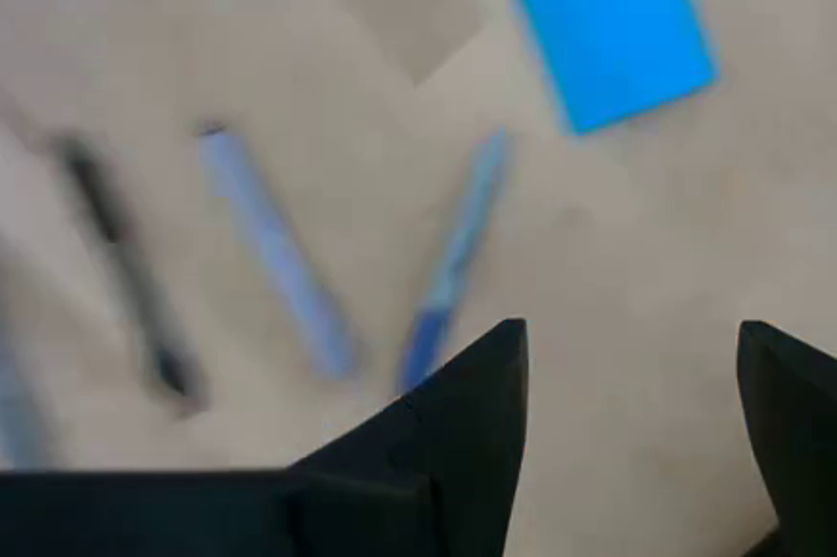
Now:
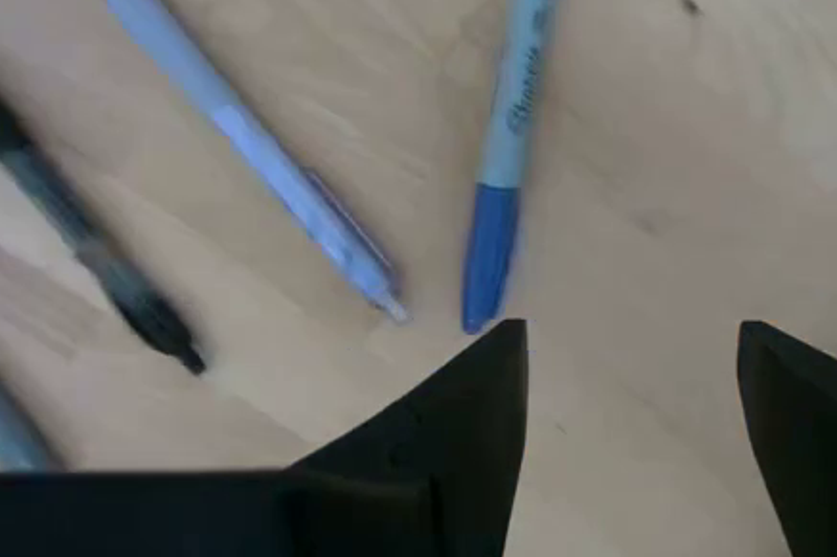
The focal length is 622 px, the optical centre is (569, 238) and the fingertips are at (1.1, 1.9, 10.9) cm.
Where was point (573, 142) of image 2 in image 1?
[496, 283]
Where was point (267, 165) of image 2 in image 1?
[285, 271]
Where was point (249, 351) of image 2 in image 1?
[237, 401]
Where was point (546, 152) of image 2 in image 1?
[475, 287]
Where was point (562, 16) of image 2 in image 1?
[495, 213]
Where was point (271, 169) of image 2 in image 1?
[287, 274]
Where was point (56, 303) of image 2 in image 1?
[95, 352]
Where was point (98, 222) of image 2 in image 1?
[151, 296]
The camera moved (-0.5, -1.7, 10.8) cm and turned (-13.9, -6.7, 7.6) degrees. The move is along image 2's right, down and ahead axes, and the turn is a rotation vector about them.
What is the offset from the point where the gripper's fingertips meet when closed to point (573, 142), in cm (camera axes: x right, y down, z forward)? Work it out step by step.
In image 1: (496, 283)
Lens distortion: small, but the parallax is too slight for a reliable depth
Depth ≈ 19.0 cm
Right of the camera = (x − centre x) × depth / focal length = (573 − 569) × 19.0 / 622 = 0.1 cm
Down from the camera = (y − centre y) × depth / focal length = (142 − 238) × 19.0 / 622 = -2.9 cm
Offset = (right, down, depth) − fingertips = (0.1, -2.9, 19.0) − (1.1, 1.9, 10.9) = (-1.0, -4.8, 8.1) cm
Between the fingers? no
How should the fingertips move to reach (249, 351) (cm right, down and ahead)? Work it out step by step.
In image 1: (237, 401)
Lens distortion: small
With the camera's turn undone = (237, 401) rotated by (13.9, 6.7, -7.6) degrees = (348, 276)
Shift in x = 348 − 249 = 99 px
Pixels from centre = 348 − 569 = -221 px
Depth = (focal length × move right − pixels from centre × move ahead) / shift = (622 × (-0.5) − (-221) × 10.8) / 99 = (-311 − (-2386.8)) / 99 = 2075.8 / 99 = 21.0 cm
Right of the camera = (x − centre x) × depth / focal length = (249 − 569) × 21.0 / 622 = -10.8 cm
Down from the camera = (y − centre y) × depth / focal length = (351 − 238) × 21.0 / 622 = 3.8 cm
Offset = (right, down, depth) − fingertips = (-10.8, 3.8, 21.0) − (1.1, 1.9, 10.9) = (-11.9, 1.9, 10.1) cm
Between the fingers? no
